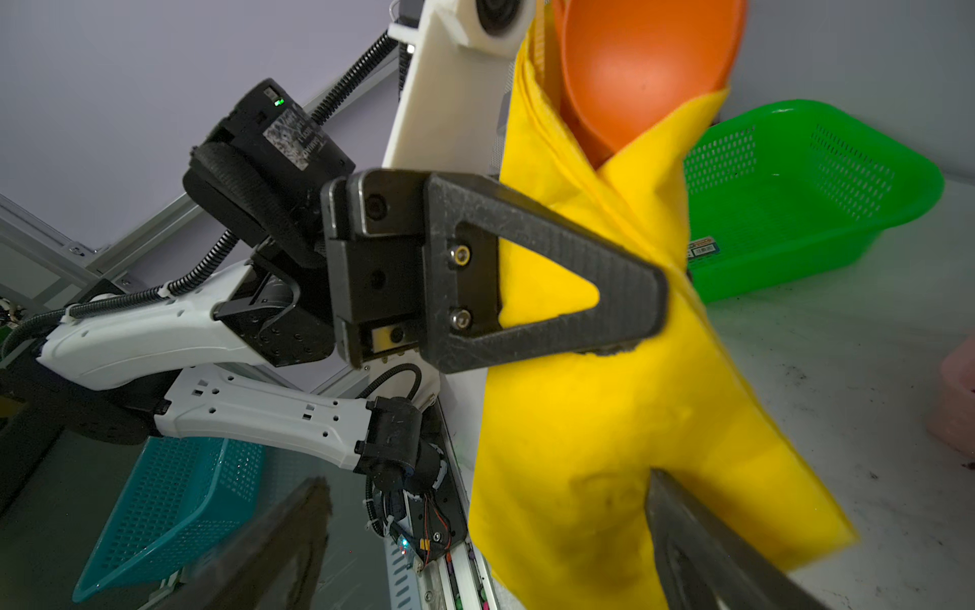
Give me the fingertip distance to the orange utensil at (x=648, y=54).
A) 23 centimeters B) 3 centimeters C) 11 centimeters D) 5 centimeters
C
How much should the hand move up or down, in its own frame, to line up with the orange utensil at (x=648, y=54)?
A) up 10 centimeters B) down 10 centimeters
A
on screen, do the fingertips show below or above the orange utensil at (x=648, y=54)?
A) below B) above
A
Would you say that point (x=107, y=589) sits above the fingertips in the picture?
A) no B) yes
A
